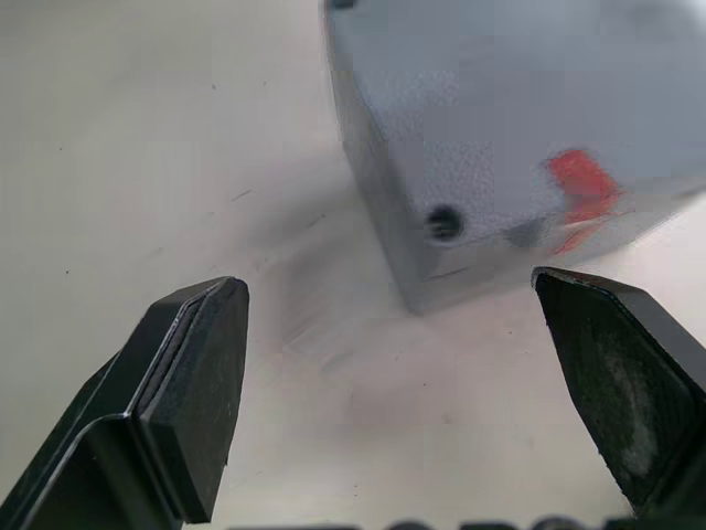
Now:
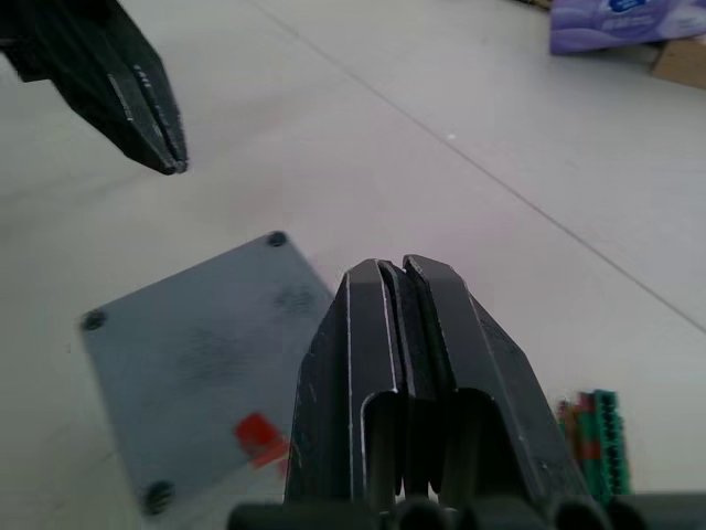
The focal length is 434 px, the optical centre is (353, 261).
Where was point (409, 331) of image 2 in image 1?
on the gripper
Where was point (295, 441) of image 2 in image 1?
on the gripper
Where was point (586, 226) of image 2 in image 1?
out of view
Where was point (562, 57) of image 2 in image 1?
out of view
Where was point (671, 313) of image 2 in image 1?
out of view
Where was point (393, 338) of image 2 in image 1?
on the gripper
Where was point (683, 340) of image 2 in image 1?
out of view
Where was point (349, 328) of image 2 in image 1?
on the gripper
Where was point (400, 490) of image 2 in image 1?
on the gripper
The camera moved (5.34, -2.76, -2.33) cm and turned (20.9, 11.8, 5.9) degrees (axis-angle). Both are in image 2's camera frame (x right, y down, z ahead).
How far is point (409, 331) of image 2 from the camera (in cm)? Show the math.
In image 1: it moves with the camera, so can't triangulate
Depth ≈ 6.8 cm
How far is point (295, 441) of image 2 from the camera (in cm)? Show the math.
In image 1: it moves with the camera, so can't triangulate
Depth ≈ 5.9 cm
